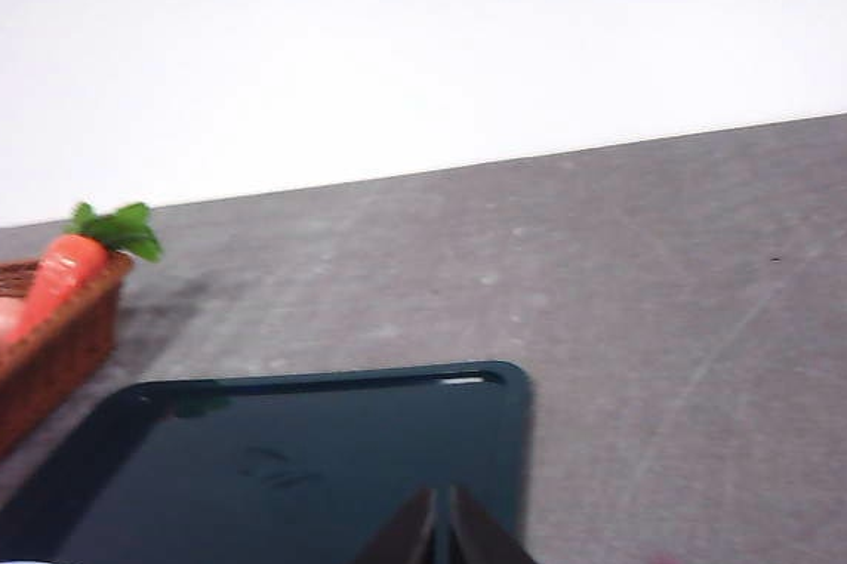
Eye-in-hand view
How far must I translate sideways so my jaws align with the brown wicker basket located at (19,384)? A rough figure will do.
244 mm to the left
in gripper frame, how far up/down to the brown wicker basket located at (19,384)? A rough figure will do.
91 mm down
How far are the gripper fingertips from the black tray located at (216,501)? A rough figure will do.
234 mm
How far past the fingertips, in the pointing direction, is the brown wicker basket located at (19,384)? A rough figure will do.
252 mm
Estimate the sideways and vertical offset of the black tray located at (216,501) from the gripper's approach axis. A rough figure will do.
108 mm to the left, then 117 mm down
